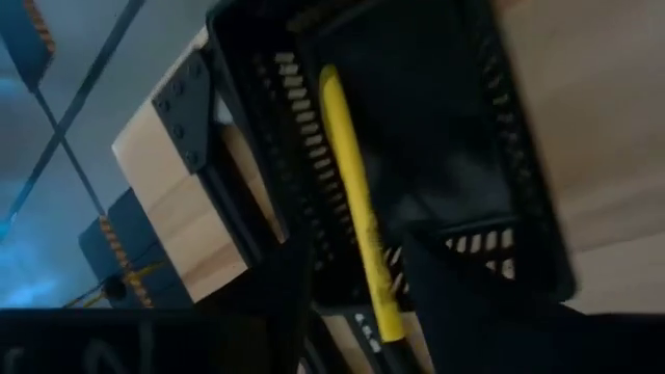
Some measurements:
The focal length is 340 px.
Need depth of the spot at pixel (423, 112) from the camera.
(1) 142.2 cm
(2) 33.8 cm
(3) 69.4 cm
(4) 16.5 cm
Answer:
4
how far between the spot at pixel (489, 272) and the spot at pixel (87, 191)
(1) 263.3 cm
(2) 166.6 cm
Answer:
1
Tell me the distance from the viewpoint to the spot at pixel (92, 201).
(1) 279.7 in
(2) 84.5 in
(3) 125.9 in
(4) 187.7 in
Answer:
2
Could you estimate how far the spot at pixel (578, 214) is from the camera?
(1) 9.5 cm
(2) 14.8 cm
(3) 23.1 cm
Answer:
2
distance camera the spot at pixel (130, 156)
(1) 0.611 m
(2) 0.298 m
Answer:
2
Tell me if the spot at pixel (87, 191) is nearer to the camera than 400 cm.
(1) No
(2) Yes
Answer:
2
